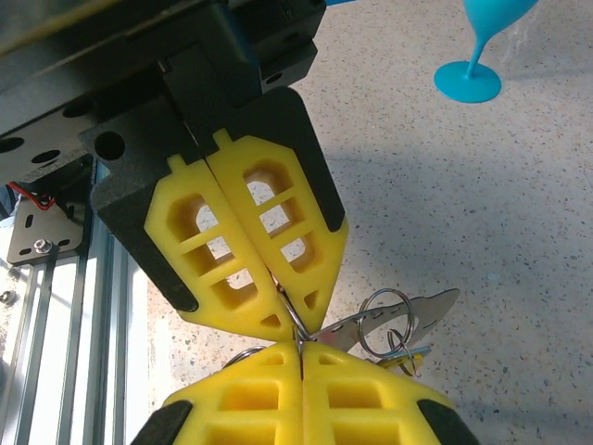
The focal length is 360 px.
The photo places the surface at (515, 26) at a depth of 47.4 cm.
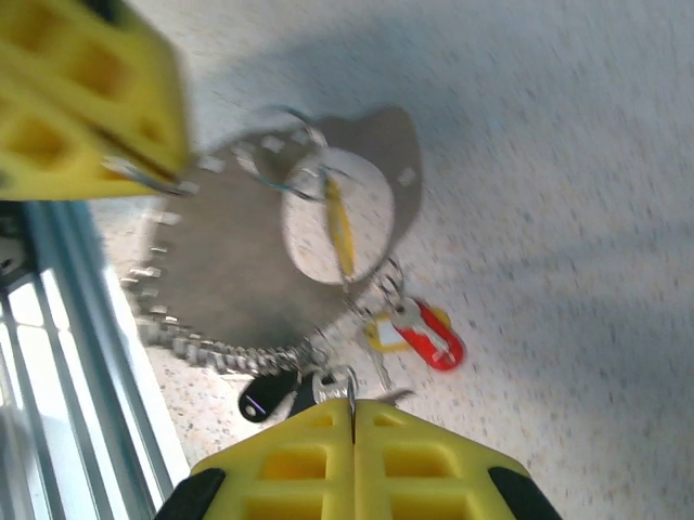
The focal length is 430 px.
The photo places the surface at (488, 127) at a depth of 28.3 cm.
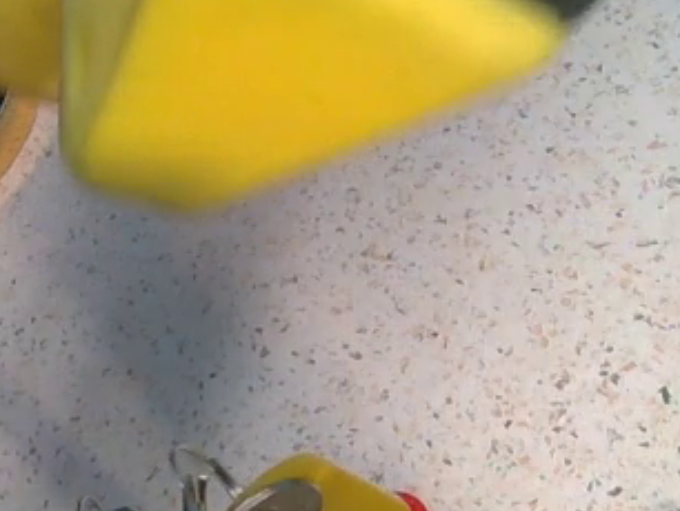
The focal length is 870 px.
The photo places the surface at (634, 423) at a depth of 27.0 cm.
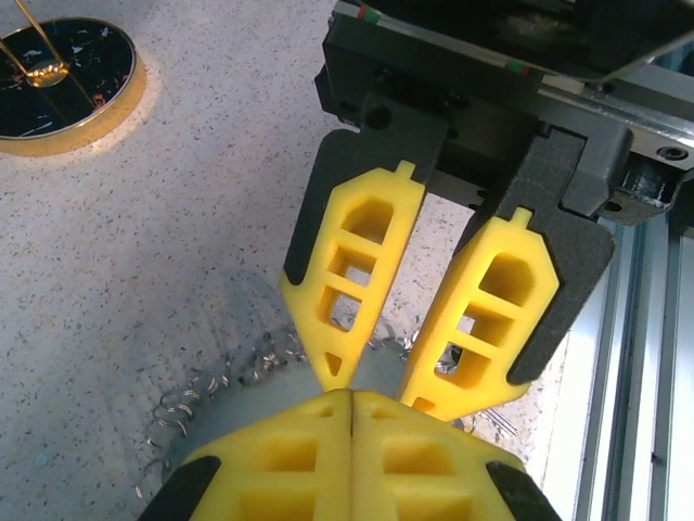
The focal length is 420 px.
The photo places the surface at (316, 315) at a depth of 10.5 cm.
